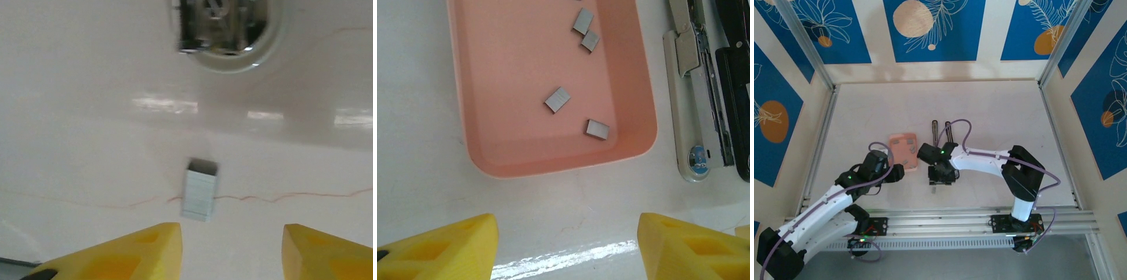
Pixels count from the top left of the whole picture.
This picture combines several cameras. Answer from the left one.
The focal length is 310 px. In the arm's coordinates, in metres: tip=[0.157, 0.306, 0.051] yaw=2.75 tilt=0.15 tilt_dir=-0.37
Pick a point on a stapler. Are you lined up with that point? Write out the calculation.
Stapler: at (218, 9)
Where the gripper would land: (245, 168)
Offset right in the image ≈ -0.004 m
Offset up in the image ≈ 0.065 m
Image right, in the arm's axes = (cos(yaw), sin(yaw)) = (cos(2.75), sin(2.75)) = (-0.924, 0.382)
Image up, in the arm's axes = (-sin(yaw), cos(yaw)) = (-0.382, -0.924)
Move = offset right × image right + offset up × image up = -0.004 × (-0.924, 0.382) + 0.065 × (-0.382, -0.924) = (-0.021, -0.062) m
Goal = tip + move = (0.157, 0.306) + (-0.021, -0.062) = (0.136, 0.244) m
Length of the move = √((-0.021)² + (-0.062)²) = 0.065 m
Lined up (within 0.02 m)? 0.065 ≥ 0.02, so no
